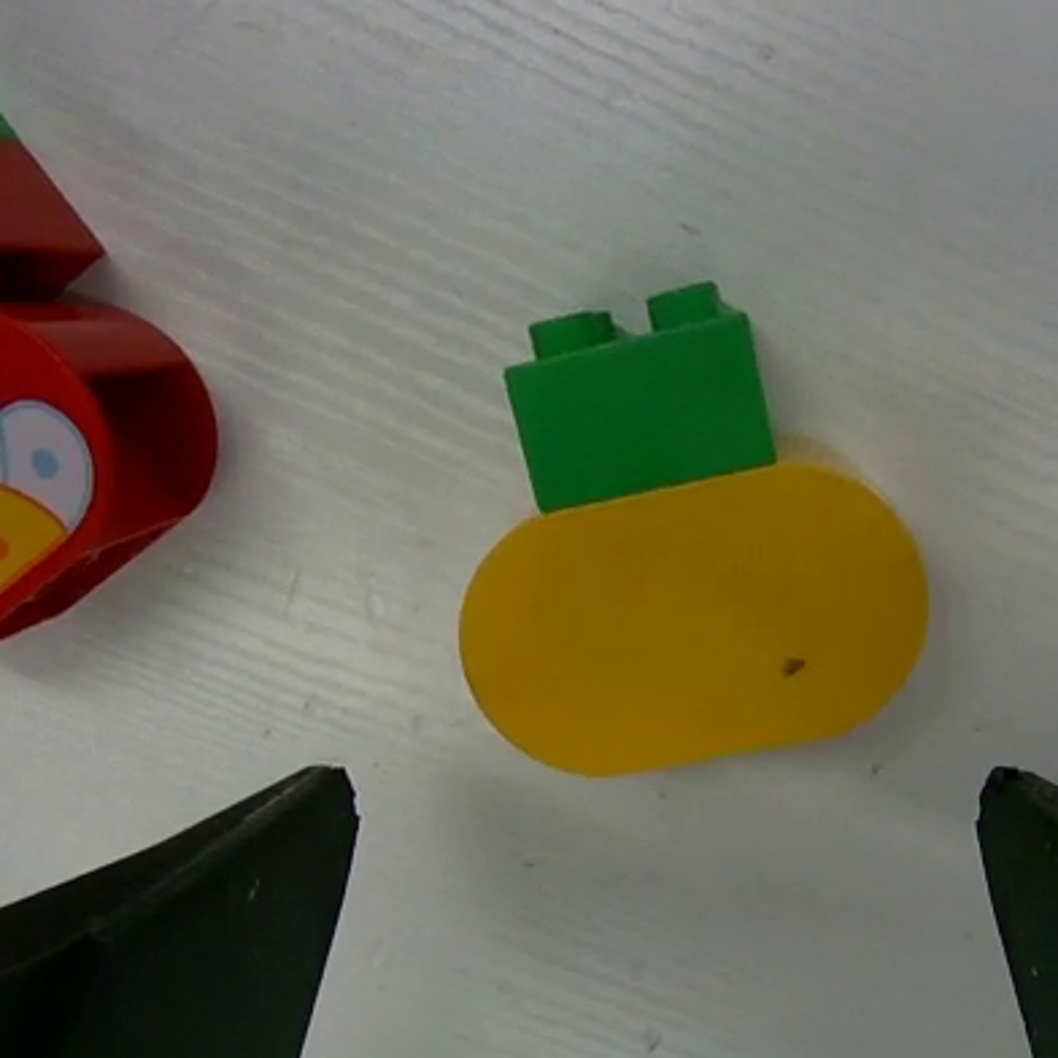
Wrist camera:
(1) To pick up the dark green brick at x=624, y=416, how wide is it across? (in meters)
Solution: Somewhere near 0.019 m.
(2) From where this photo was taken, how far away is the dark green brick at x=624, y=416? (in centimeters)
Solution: 13.3 cm.
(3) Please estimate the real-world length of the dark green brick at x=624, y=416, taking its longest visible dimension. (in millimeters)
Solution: Somewhere around 31 mm.
